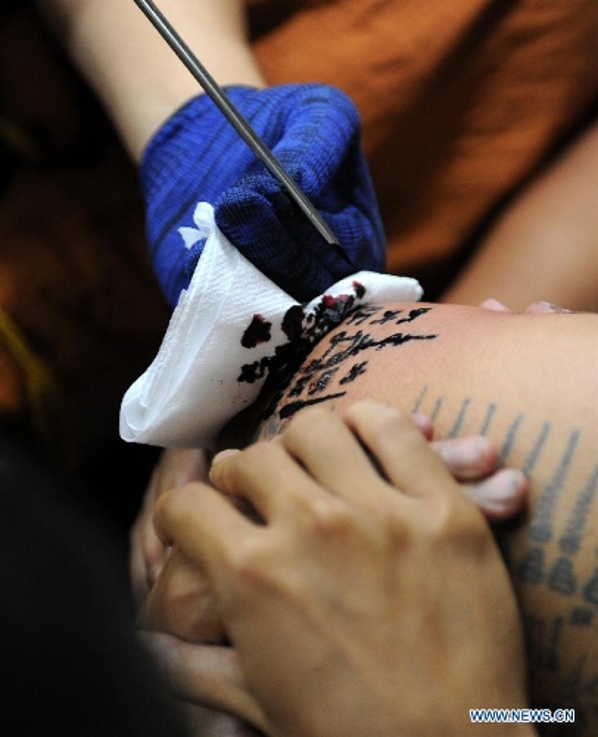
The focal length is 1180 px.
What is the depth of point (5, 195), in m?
0.66
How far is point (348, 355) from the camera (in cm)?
48.7
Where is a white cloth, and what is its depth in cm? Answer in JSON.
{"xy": [226, 341], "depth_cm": 47.7}
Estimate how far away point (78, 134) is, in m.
0.66
